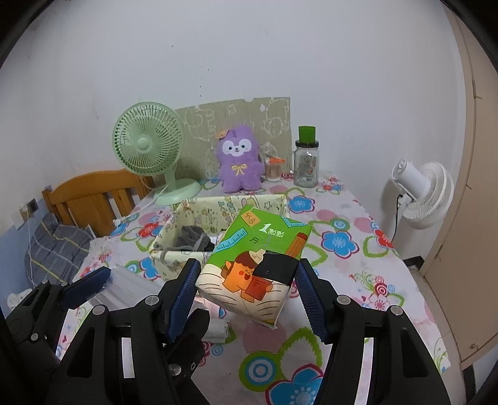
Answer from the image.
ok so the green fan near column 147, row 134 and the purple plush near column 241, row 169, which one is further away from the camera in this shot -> purple plush
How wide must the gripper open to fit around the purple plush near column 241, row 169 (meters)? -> 0.124
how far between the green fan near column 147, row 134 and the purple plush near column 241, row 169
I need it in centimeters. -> 28.7
